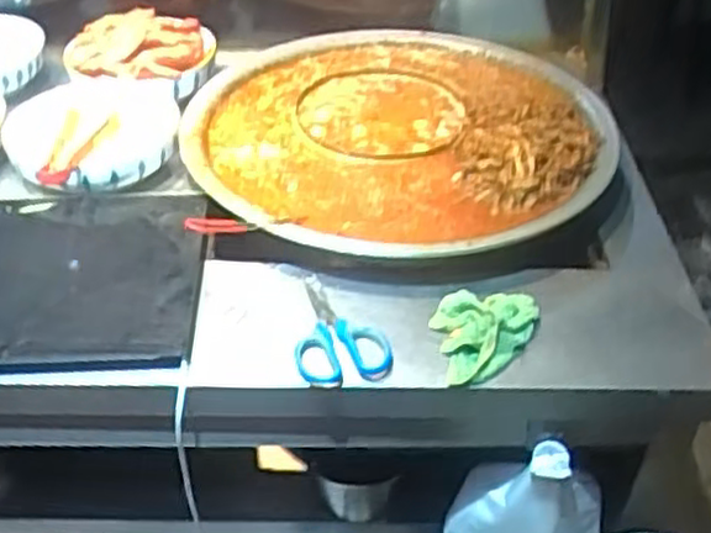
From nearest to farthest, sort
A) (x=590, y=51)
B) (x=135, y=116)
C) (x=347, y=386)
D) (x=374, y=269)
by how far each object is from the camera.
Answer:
(x=347, y=386)
(x=374, y=269)
(x=135, y=116)
(x=590, y=51)

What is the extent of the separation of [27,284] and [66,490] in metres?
0.37

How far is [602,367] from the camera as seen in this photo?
2.986ft

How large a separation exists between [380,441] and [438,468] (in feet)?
0.48

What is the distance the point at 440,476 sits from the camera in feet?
3.54

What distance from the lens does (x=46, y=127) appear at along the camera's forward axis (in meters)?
1.36

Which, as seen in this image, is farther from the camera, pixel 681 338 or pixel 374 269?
pixel 374 269

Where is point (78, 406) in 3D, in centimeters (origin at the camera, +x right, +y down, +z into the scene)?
(-29.0, 14.7, 91.4)

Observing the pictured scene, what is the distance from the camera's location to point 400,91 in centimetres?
136.4

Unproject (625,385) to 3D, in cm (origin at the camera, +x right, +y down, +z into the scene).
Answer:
(27.3, 12.1, 88.8)

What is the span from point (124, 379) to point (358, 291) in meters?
0.29

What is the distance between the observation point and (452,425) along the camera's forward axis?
3.078 ft

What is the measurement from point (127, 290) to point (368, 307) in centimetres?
27.2

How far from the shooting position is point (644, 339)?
36.90 inches

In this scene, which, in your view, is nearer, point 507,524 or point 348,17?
point 507,524

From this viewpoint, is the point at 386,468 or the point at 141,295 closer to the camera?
the point at 141,295

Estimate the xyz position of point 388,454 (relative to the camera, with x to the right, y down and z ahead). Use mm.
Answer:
(39, 225, 1047)

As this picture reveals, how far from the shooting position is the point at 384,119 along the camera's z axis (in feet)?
4.13

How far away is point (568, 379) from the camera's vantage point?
2.946 ft

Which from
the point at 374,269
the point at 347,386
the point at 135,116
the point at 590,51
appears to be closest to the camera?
the point at 347,386

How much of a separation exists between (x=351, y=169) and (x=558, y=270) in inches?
11.85

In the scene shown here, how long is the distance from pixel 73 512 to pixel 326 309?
45.9 cm

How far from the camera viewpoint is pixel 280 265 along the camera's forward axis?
41.47 inches
